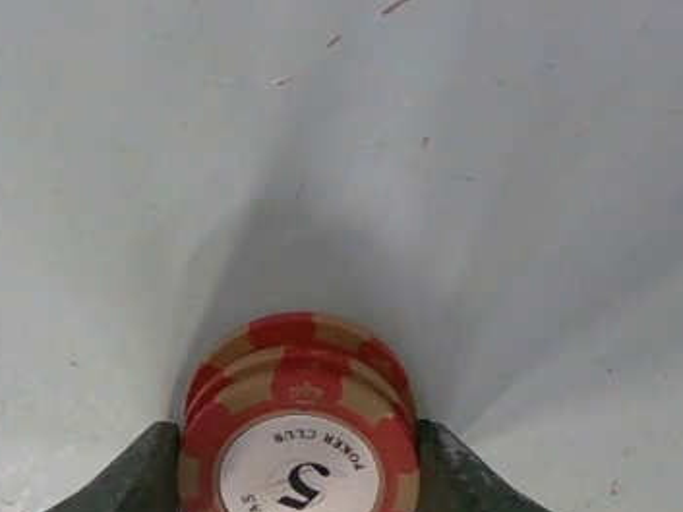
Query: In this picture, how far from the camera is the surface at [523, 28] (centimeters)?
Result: Approximately 12.7cm
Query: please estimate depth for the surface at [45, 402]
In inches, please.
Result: Approximately 5.7in
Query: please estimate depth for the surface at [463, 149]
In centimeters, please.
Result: Approximately 13.2cm
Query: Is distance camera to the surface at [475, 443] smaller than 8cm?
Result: Nope
